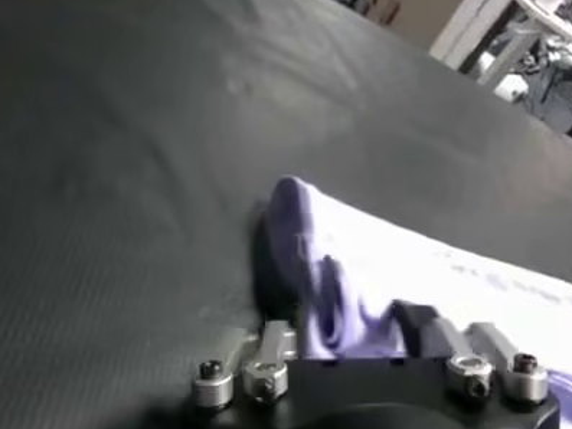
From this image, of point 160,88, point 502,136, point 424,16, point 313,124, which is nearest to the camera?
point 160,88

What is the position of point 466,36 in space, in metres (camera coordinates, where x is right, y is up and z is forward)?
(0.496, 0.490, 1.246)

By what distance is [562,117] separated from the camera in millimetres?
3531

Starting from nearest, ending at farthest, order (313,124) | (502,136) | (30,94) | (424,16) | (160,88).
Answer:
(30,94) → (160,88) → (313,124) → (502,136) → (424,16)

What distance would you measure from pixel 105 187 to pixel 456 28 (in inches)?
49.03

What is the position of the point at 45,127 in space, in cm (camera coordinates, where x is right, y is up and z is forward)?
(-11.1, 4.1, 23.0)

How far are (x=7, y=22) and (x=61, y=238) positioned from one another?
136 mm

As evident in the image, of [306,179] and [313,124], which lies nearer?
[306,179]

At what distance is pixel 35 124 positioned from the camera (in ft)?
0.750

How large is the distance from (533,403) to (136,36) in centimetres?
28.9

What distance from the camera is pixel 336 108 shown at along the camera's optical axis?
0.364 m

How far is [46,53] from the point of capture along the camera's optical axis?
25.8cm

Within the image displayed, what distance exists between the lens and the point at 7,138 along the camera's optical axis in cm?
21.8

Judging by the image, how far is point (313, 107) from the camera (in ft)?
1.148

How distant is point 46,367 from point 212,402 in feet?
0.198

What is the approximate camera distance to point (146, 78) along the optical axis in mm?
283

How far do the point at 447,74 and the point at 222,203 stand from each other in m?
0.385

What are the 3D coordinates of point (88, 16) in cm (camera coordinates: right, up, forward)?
(-11.7, 11.9, 29.3)

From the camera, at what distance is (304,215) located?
10.05 inches

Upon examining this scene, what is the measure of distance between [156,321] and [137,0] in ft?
0.762

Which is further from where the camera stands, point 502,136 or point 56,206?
point 502,136

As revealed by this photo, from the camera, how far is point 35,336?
175 millimetres

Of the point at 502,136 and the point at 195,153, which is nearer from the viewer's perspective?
the point at 195,153
